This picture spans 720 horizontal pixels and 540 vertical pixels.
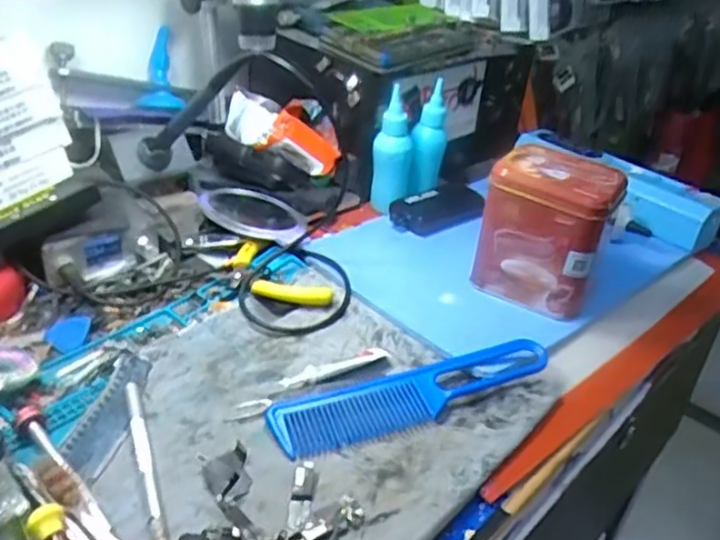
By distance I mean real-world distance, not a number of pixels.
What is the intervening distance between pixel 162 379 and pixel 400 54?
358mm

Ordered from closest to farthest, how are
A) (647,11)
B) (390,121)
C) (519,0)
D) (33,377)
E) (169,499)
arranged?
(169,499) < (33,377) < (390,121) < (519,0) < (647,11)

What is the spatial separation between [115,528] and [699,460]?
1382 mm

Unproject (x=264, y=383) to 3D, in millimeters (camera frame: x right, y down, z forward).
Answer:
(-62, 73, 439)

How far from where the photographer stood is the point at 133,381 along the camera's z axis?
42.3 cm

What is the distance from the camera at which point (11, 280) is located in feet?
1.604

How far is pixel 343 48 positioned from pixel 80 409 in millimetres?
383

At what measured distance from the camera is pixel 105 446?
38.5cm

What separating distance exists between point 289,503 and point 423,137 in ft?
1.281

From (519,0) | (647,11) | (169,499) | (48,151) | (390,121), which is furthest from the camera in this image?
(647,11)

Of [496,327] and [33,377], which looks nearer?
[33,377]

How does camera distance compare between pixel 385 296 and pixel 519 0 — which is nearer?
pixel 385 296

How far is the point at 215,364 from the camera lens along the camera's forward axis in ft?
1.477

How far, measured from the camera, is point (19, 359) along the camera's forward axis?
42.7cm

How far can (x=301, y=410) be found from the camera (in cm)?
41.6

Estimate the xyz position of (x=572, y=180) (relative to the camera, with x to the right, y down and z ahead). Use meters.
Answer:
(0.154, -0.065, 0.496)

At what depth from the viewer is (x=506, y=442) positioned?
411mm

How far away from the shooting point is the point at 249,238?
554 mm

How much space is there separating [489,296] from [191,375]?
240 mm

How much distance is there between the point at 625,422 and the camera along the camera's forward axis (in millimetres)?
503

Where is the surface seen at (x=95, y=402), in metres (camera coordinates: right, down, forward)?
(-0.158, 0.079, 0.410)

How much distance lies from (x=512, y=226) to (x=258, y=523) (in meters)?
0.279

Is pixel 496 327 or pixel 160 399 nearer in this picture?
pixel 160 399
